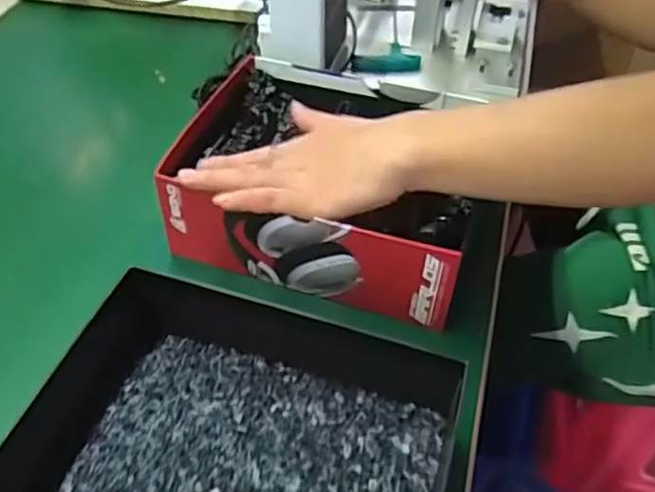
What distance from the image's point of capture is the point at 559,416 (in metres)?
1.113

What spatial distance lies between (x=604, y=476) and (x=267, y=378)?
780 mm

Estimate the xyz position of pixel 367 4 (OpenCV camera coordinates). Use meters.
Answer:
(0.052, -0.310, 0.845)

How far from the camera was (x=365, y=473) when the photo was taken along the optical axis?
0.396m

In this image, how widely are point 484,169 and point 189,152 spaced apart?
0.244 m

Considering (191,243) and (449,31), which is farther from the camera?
(449,31)

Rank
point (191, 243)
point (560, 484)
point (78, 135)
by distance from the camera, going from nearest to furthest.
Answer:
1. point (191, 243)
2. point (78, 135)
3. point (560, 484)

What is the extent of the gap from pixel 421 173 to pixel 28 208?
1.758ft

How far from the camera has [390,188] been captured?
1.514ft

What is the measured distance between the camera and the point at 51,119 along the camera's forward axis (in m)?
0.832

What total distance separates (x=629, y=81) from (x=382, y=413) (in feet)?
0.875

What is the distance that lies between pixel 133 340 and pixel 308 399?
12.8cm

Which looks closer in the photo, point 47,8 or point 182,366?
point 182,366

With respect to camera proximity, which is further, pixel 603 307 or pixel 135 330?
pixel 603 307

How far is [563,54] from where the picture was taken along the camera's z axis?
1257 mm

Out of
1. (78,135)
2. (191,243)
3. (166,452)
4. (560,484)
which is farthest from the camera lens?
(560,484)

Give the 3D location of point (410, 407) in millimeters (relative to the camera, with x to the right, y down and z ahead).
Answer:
(54, 106, 433)

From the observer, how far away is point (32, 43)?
0.867 metres

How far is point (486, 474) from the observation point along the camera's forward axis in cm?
82.9

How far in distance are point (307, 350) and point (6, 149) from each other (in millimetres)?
498

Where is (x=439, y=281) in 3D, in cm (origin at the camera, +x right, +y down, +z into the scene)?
(8.0, 2.6, 47.4)

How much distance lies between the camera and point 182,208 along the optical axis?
1.698 ft

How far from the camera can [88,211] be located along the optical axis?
816 mm
